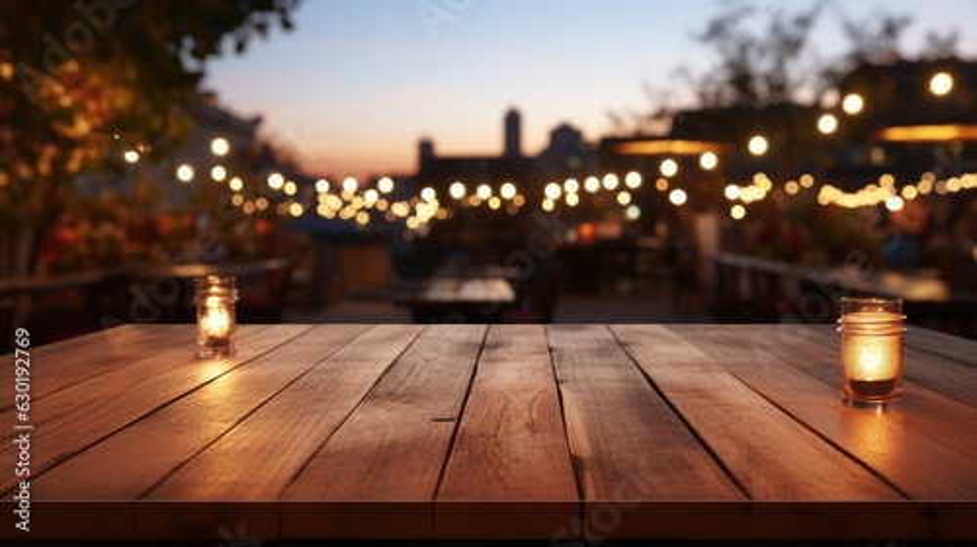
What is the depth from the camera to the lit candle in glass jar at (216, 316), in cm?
278.5
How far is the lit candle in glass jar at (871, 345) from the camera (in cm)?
201.4
